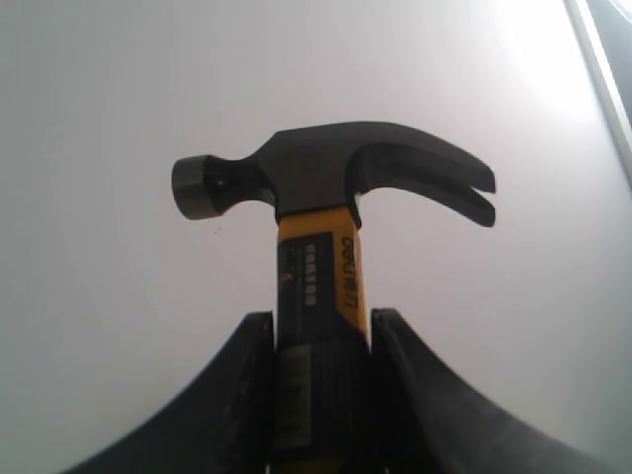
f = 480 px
further back: the hammer at pixel (x=316, y=197) or pixel (x=465, y=54) ... pixel (x=465, y=54)
pixel (x=368, y=354) distance from lens (cm) ... 10.3
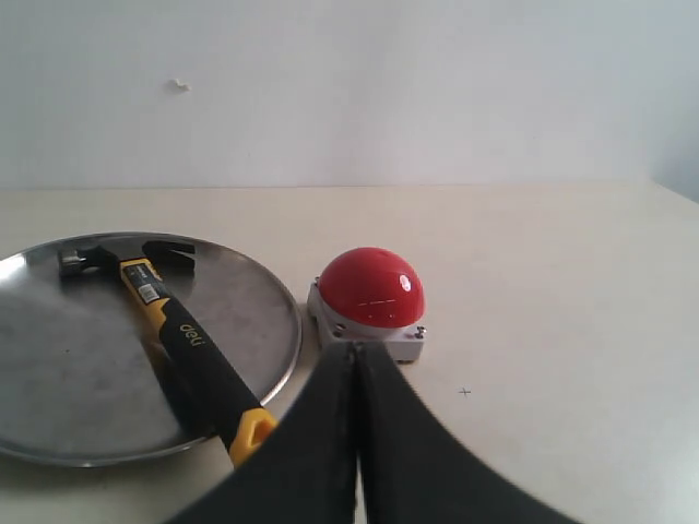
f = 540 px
further back: the glossy domed red button at pixel (x=368, y=290) or pixel (x=122, y=50) ... pixel (x=122, y=50)
pixel (x=523, y=496) distance from lens (cm) ... 6.3
